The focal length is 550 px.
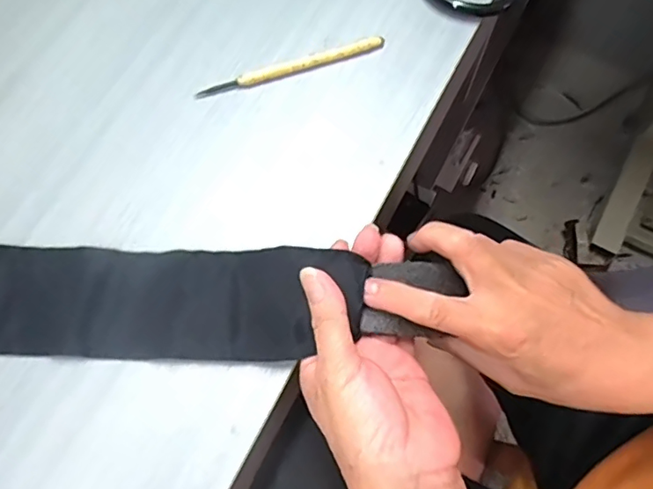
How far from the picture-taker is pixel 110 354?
0.342 metres

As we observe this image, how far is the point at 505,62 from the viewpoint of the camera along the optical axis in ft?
4.044

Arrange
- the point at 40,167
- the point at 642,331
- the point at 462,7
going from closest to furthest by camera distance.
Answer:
the point at 642,331, the point at 40,167, the point at 462,7

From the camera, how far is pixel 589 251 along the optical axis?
1014 millimetres

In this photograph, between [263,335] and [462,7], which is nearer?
[263,335]

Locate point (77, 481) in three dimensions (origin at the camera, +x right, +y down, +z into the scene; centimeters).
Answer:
(-14.5, 13.9, 31.9)

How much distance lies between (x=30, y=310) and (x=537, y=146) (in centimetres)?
110.4

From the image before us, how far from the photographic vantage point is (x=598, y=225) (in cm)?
113.0

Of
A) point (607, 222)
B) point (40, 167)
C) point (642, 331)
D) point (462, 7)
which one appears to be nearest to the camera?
point (642, 331)

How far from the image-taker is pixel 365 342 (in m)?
0.327

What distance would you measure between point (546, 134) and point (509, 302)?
103.0cm

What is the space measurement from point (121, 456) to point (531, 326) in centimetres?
25.0

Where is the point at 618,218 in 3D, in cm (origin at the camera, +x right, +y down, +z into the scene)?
(59.7, -5.3, 111.6)

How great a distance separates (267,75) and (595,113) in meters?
1.102

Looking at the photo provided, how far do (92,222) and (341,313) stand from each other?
18.5 centimetres

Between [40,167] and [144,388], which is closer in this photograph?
[144,388]

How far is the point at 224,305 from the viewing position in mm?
343

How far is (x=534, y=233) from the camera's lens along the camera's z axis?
117.0 cm

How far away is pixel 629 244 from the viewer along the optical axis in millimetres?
1111

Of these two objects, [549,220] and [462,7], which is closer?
[462,7]

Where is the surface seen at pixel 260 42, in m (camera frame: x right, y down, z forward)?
(-0.051, -0.159, 0.428)

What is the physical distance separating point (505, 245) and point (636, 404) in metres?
0.114

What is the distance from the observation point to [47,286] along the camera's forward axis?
0.356 m
